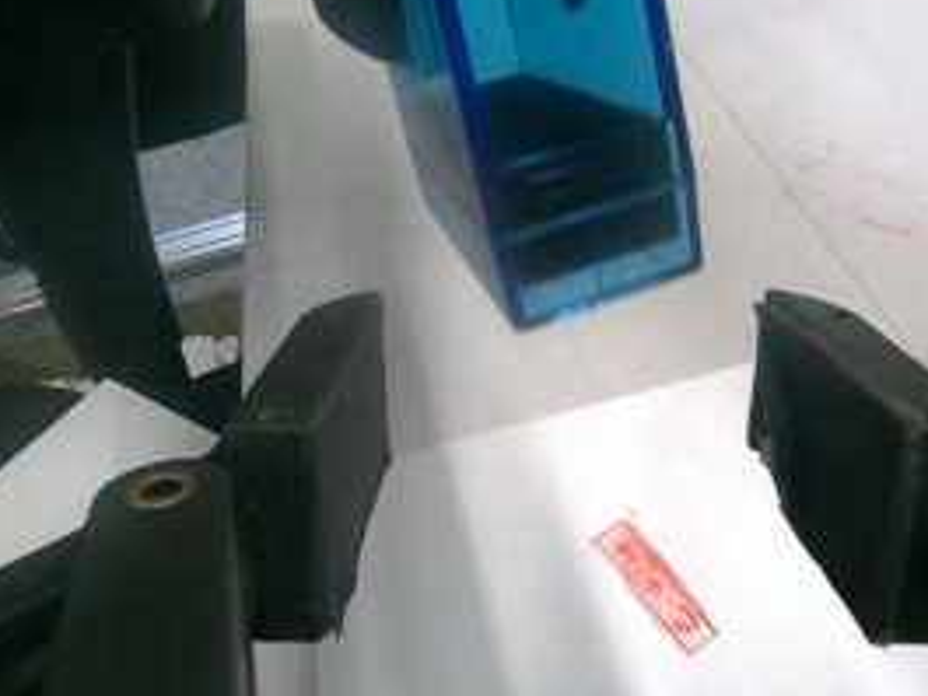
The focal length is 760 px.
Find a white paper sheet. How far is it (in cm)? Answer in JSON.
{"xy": [499, 589], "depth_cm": 19.2}
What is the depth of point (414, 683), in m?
0.180
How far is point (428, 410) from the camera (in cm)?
23.0
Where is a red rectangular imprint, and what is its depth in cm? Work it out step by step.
Location: (656, 582)
Opposite edges: (608, 533), (703, 641)
Span in the image = √((703 - 608)² + (641 - 533)²) = 144 px
True span ≈ 3.3 cm
Depth = focal length × true span / span in the image = 760 × 3.3 / 144 = 17.4 cm
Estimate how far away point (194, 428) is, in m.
0.290
